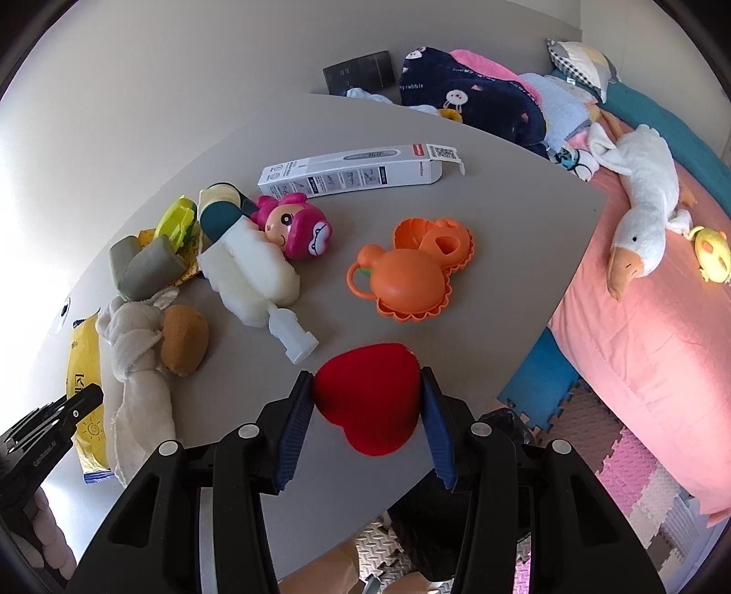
| distance between the red heart @ x=366, y=390 and the box @ x=407, y=163 | 0.165 m |
| the red heart @ x=366, y=390 camera distance | 0.104 m |
| the red heart @ x=366, y=390 width estimate | 0.041 m |
